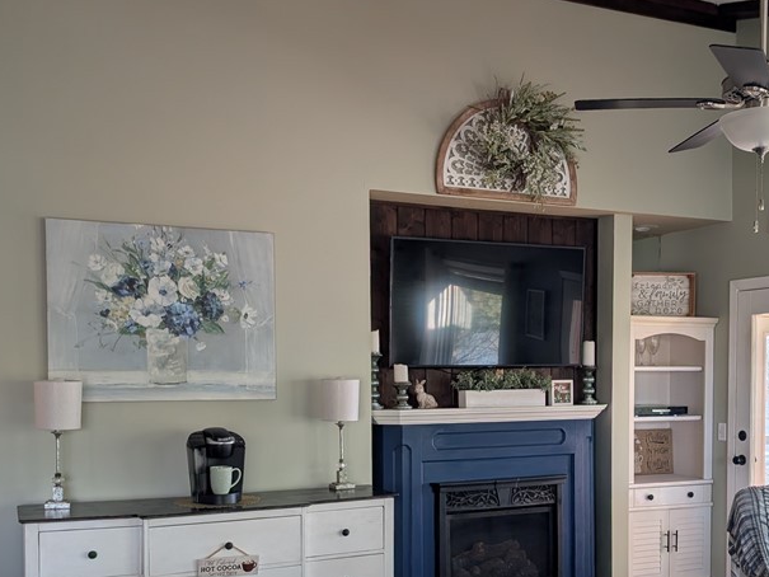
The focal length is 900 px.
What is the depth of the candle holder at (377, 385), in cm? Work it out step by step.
Edges: (373, 353), (378, 409)
Real span ≈ 31.5 cm
Span in the image = √((378 - 373)² + (409 - 353)²) = 56 px
Distance = focal length × real span / span in the image = 900 × 31.5 / 56 = 506.2 cm
